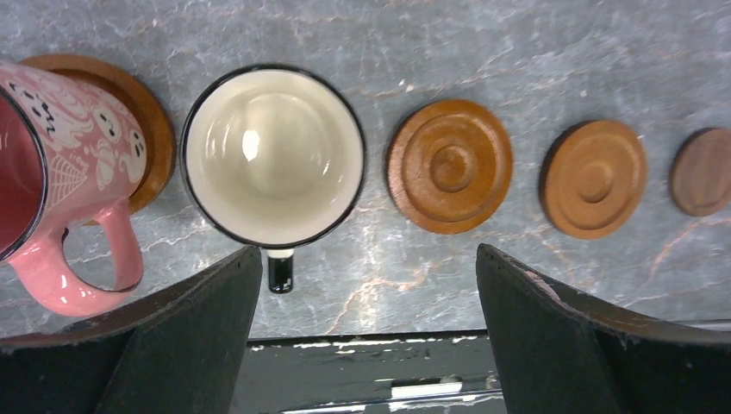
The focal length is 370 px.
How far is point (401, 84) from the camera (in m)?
0.29
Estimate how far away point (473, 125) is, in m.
0.30
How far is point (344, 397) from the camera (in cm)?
32.9
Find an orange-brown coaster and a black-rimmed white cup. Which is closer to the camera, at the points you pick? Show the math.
Orange-brown coaster: pixel (450, 154), depth ≈ 30.3 cm
Black-rimmed white cup: pixel (272, 148), depth ≈ 26.7 cm
Comparison: 26.7 < 30.3
Answer: black-rimmed white cup
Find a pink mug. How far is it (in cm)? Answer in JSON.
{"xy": [71, 141], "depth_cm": 15.6}
